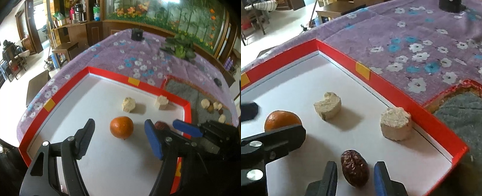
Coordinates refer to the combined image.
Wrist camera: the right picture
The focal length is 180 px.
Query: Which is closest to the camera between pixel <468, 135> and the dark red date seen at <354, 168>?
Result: The dark red date seen at <354, 168>.
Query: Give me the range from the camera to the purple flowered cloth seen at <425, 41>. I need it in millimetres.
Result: Approximately 281 mm.
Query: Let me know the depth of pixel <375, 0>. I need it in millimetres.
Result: Approximately 1403 mm.
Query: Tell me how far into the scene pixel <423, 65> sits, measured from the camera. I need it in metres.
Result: Approximately 0.237 m.
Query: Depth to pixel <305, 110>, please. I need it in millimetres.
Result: Approximately 192 mm.
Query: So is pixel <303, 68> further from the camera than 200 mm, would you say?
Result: Yes.
